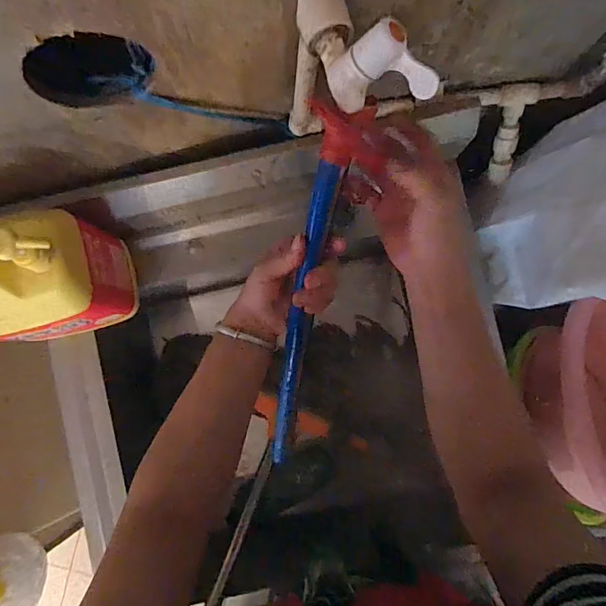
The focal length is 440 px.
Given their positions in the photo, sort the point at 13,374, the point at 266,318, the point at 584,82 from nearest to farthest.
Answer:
1. the point at 266,318
2. the point at 584,82
3. the point at 13,374

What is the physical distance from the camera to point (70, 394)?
0.693 metres

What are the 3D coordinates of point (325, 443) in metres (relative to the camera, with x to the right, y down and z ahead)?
(0.046, 0.291, 0.912)

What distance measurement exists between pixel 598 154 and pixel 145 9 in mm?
522

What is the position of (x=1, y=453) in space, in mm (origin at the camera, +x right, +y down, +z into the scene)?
(-567, 282, 826)

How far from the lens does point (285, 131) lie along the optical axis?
1.828 feet

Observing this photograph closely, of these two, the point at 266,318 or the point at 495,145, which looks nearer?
the point at 266,318

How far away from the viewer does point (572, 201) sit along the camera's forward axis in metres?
0.540

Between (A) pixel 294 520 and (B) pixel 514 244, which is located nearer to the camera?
(B) pixel 514 244

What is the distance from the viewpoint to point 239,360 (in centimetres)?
42.4

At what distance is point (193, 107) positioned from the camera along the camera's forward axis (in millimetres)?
486

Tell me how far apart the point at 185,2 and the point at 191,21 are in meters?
0.021

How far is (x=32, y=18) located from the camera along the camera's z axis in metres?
0.311

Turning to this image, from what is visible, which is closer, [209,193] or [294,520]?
[209,193]

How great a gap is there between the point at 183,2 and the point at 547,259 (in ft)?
1.669

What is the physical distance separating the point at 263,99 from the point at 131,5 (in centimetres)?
19.8

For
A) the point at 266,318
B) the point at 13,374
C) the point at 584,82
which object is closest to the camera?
the point at 266,318

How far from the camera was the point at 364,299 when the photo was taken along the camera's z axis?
3.003 ft

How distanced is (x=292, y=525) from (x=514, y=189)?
0.734 m

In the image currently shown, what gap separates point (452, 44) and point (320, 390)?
652mm

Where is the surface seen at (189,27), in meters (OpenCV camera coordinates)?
(-0.092, -0.224, 0.358)

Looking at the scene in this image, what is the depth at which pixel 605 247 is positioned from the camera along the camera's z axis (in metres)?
0.498

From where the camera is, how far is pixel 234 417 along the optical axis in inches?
16.56
